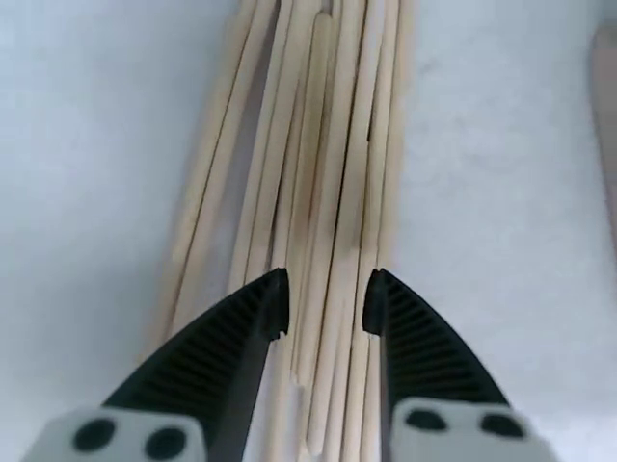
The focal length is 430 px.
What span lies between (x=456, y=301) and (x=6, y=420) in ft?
0.54

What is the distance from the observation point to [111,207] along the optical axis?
143mm

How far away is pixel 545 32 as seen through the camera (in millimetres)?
136

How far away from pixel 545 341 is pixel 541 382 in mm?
15

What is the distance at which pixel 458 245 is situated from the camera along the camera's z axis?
0.14 meters

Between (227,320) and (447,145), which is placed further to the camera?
(447,145)

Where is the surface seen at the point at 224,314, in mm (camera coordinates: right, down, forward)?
(-24, 21, 111)

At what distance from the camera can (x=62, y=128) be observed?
141mm

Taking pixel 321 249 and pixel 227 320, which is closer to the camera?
pixel 227 320

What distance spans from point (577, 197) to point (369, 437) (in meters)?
0.11

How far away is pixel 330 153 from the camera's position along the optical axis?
137 mm

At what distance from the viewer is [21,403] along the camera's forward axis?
0.499 feet

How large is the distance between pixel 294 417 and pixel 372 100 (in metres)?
0.11

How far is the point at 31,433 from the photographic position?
0.504 feet

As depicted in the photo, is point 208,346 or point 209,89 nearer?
point 208,346

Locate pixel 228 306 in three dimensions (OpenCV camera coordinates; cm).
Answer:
(-2.3, 2.0, 11.3)

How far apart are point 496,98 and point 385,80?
0.04m

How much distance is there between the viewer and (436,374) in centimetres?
8.9

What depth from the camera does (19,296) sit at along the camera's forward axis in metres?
0.15

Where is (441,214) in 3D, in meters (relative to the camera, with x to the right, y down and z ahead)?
(0.040, -0.006, 0.142)

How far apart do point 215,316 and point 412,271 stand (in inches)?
2.66
